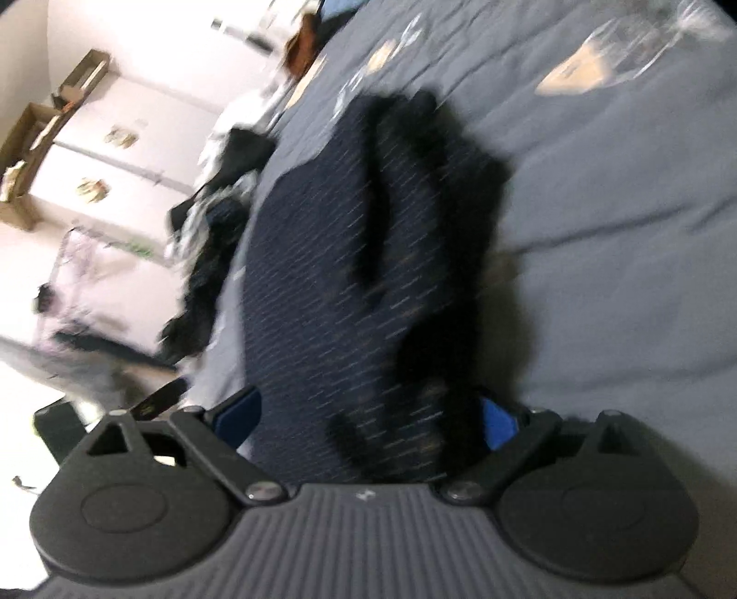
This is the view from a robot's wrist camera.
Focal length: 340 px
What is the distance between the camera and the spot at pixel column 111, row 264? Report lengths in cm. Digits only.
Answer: 206.6
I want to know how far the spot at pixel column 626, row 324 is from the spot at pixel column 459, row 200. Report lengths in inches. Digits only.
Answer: 4.3
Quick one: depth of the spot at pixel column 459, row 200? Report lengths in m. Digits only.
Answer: 0.174
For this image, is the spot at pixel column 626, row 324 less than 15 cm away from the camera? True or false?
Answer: true
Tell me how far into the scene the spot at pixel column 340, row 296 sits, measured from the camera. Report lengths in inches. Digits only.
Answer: 6.4
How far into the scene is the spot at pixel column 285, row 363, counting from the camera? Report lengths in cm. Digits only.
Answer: 20.7
